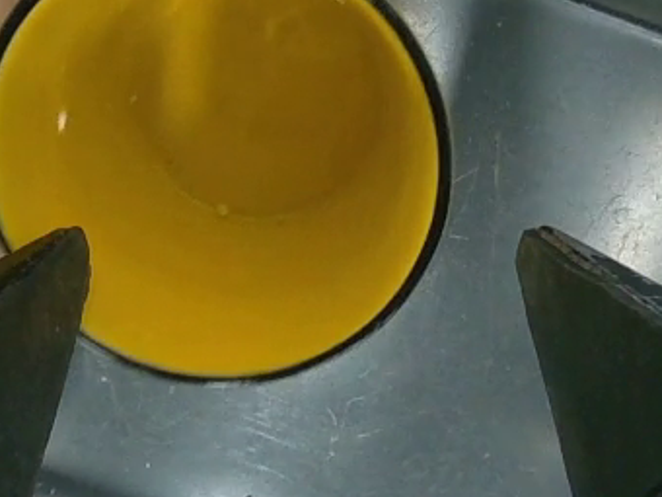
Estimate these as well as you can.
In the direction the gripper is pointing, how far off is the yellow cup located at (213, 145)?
The forward distance from the fingertips along the approach axis to the yellow cup located at (213, 145) is 5.6 centimeters.
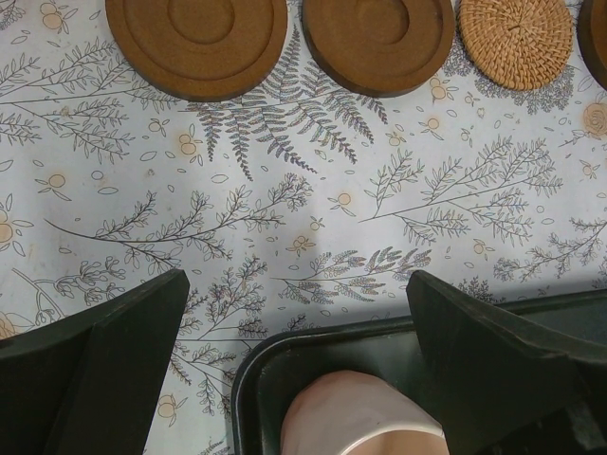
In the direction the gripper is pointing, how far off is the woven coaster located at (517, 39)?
The forward distance from the fingertips along the approach axis to the woven coaster located at (517, 39) is 20.8 centimeters.
